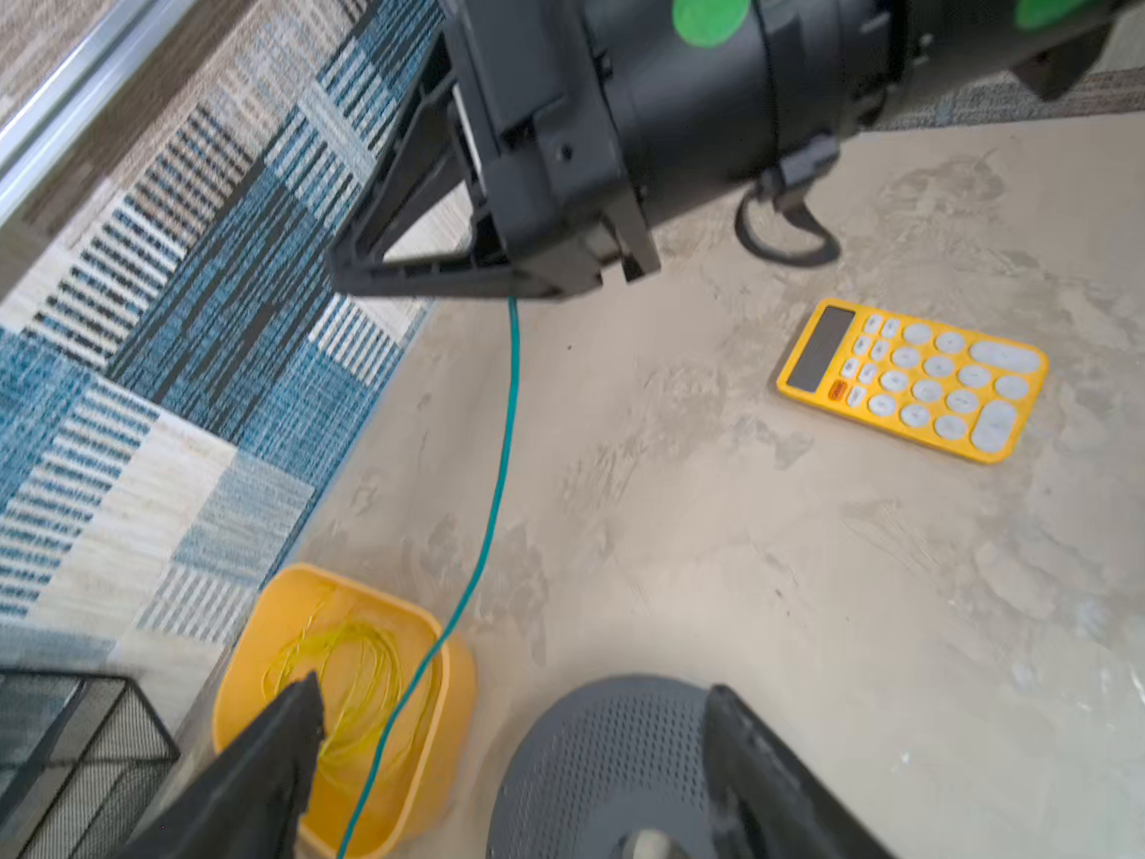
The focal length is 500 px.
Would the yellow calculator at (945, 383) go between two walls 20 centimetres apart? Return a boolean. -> true
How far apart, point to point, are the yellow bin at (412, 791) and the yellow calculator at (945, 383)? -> about 45.1 centimetres
